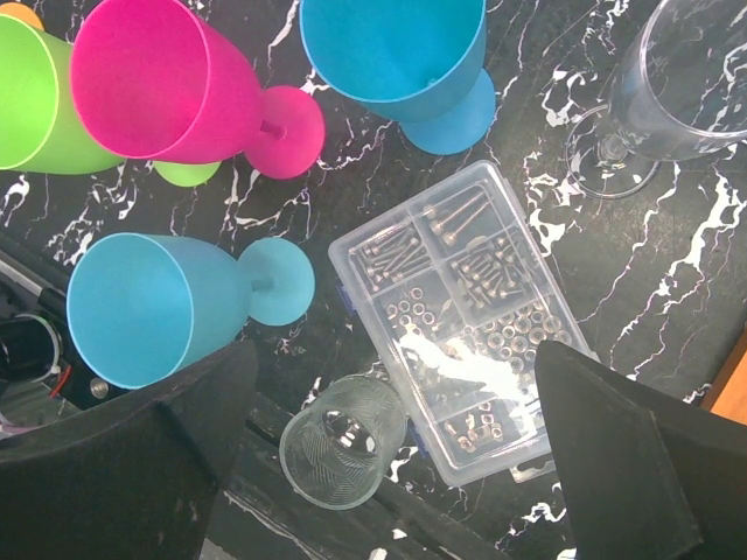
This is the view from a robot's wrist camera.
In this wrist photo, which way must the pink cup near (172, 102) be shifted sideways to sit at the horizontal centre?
Right.
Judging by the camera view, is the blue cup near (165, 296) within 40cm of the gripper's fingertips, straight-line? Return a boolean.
True
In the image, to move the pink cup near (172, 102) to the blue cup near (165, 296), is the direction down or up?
Down.
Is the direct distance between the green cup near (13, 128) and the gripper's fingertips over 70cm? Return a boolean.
False
